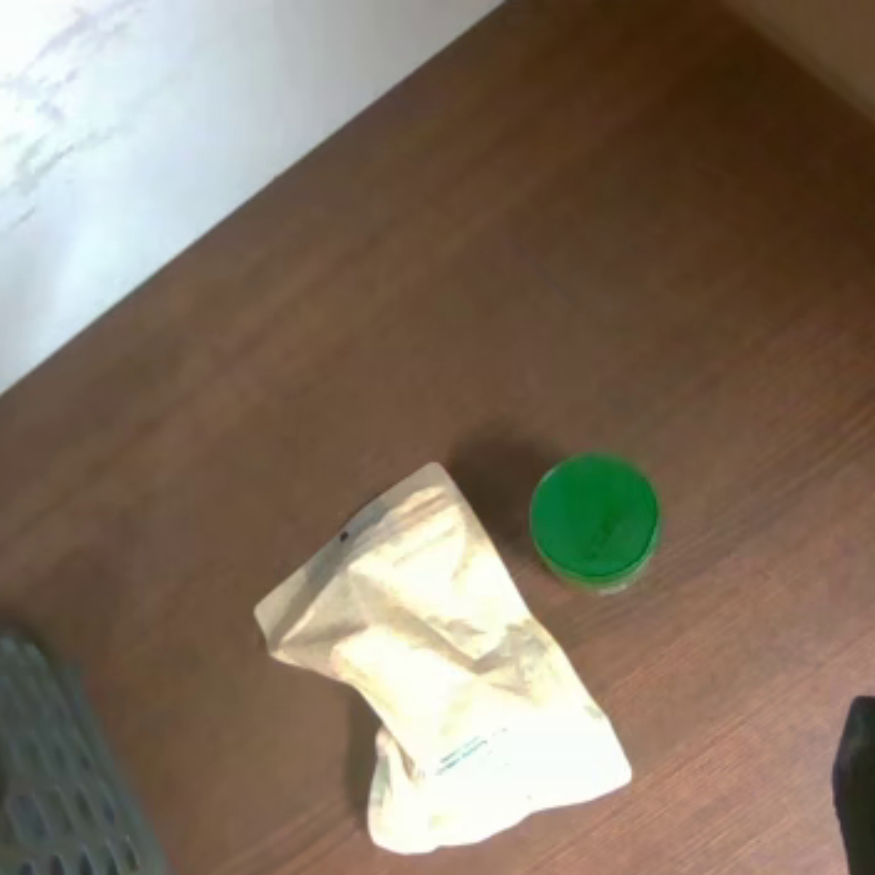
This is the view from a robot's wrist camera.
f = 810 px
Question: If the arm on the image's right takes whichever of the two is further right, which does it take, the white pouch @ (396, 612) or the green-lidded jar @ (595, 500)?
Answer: the green-lidded jar

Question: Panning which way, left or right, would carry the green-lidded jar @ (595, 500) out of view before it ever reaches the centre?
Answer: left

